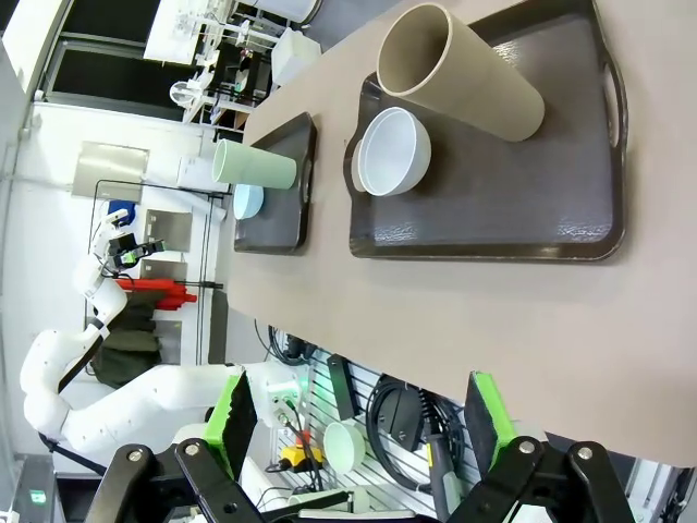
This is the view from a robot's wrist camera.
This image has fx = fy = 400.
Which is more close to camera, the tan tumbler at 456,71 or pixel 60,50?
tan tumbler at 456,71

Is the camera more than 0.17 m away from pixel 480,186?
Yes

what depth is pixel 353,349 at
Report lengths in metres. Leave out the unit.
0.598

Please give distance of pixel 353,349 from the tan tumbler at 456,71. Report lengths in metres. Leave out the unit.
0.438

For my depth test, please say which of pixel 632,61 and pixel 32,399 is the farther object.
pixel 32,399

